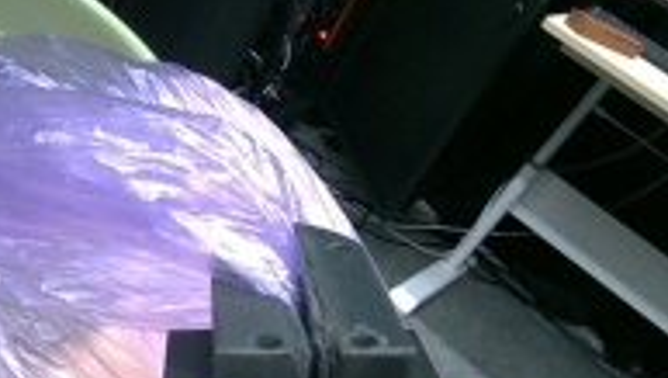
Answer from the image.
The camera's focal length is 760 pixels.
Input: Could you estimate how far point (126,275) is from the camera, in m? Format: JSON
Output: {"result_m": 0.11}
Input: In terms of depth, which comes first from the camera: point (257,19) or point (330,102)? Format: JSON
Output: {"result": "point (257,19)"}
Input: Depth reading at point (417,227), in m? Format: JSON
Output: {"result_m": 2.14}
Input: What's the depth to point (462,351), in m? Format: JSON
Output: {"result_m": 1.83}
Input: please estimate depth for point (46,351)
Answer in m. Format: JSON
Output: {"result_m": 0.11}
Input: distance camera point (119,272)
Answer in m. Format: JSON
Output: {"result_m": 0.11}
